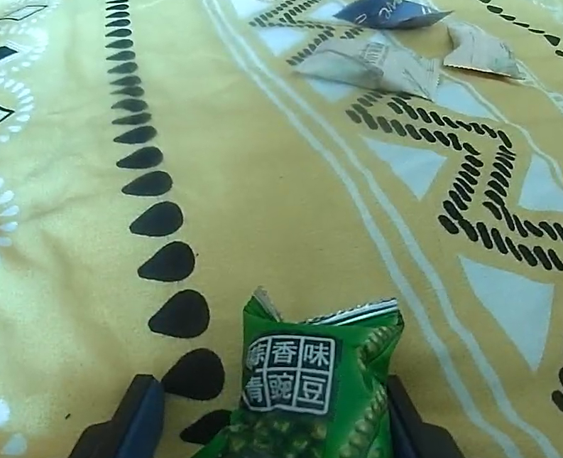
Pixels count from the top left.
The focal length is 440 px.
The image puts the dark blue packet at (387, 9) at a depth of 27.8 centimeters.
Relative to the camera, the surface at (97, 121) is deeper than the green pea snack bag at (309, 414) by 10.5 centimeters.
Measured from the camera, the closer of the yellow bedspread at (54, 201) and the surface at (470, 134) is the yellow bedspread at (54, 201).
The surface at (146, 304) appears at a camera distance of 12.3 centimeters.
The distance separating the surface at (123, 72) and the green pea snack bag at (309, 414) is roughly 21.7 centimeters.
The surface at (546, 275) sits 13.3 centimeters from the camera.
